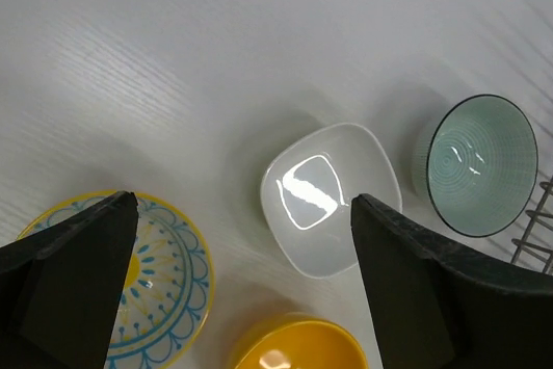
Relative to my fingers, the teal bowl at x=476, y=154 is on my right.
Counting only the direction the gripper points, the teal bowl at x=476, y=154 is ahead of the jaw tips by 0.14 m.
